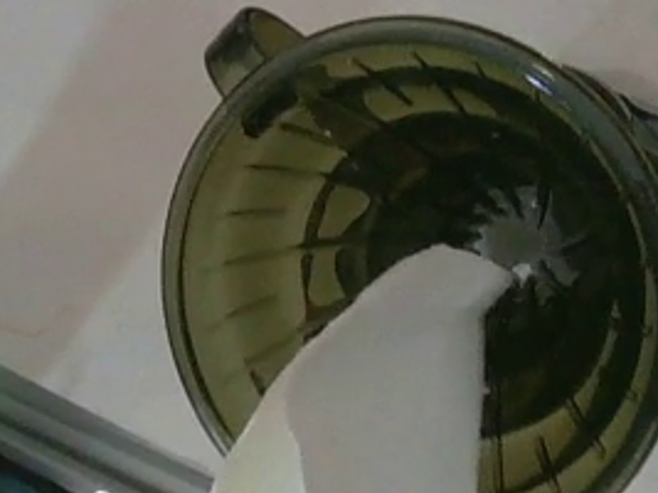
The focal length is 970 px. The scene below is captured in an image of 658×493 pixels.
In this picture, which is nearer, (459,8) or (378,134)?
(378,134)

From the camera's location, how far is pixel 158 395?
0.42 m

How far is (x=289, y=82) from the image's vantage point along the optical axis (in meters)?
0.19

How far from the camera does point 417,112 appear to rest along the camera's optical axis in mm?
203

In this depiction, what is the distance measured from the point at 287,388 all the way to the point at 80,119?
1.038ft

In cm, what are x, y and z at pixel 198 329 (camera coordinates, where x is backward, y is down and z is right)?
(-20.5, 1.8, -2.8)

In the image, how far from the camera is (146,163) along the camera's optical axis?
41.4cm

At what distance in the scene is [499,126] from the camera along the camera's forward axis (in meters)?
0.20

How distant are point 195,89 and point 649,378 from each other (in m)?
0.27

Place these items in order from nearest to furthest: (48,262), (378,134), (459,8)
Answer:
(378,134) → (459,8) → (48,262)

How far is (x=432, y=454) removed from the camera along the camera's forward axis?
134mm

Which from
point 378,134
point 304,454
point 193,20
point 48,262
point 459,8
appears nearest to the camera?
point 304,454

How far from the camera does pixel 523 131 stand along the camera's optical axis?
19.5 cm

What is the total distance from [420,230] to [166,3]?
0.699 feet

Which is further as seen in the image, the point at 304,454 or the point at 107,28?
the point at 107,28

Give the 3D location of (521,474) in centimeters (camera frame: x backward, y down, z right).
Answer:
(-19.6, 4.6, 3.9)

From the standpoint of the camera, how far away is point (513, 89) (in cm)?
17.9

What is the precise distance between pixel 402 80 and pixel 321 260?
5.2 centimetres

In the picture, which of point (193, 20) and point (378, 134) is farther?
point (193, 20)

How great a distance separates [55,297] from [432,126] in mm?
283

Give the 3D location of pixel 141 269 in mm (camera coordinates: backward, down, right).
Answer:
(-421, 10, -81)

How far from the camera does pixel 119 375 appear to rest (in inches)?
17.05
